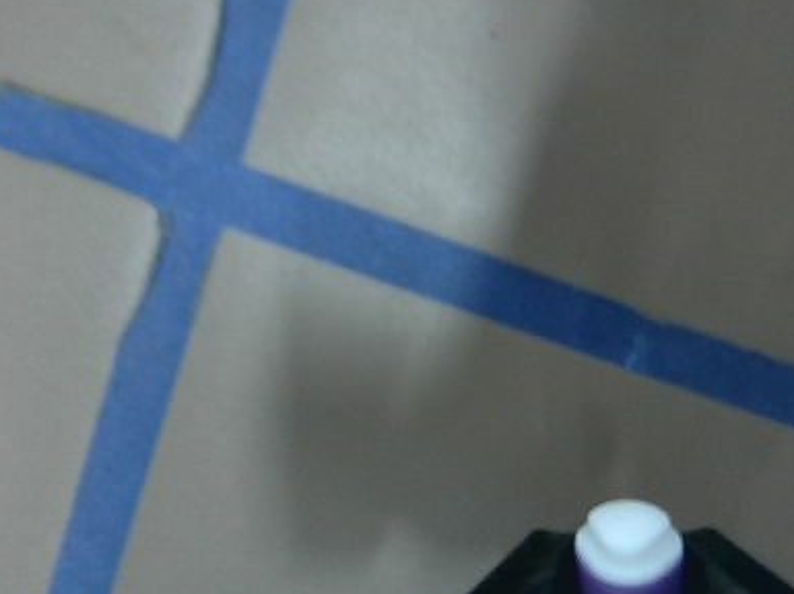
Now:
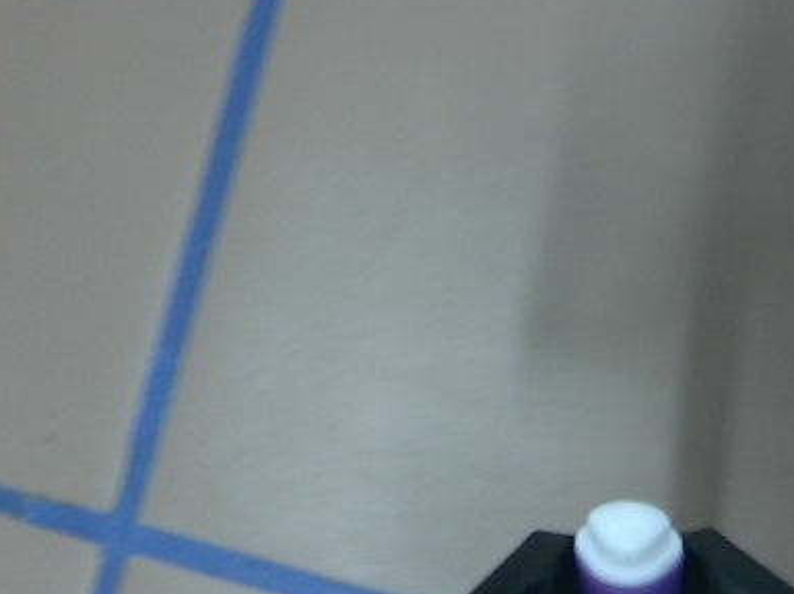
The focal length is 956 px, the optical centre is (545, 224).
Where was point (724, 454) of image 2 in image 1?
out of view
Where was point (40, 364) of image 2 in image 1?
out of view
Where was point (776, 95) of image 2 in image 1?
out of view
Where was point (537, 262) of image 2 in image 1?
out of view
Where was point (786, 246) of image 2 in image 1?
out of view
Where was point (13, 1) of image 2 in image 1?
out of view
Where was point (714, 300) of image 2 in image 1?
out of view
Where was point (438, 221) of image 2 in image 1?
out of view
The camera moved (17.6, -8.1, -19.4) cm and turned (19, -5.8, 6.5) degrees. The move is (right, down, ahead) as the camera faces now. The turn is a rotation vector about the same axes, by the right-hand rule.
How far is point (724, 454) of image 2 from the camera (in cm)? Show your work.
In image 1: out of view, so can't triangulate
Depth by eye ≈ 31.4 cm
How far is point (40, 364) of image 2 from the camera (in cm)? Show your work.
In image 1: out of view, so can't triangulate
Depth by eye ≈ 33.0 cm
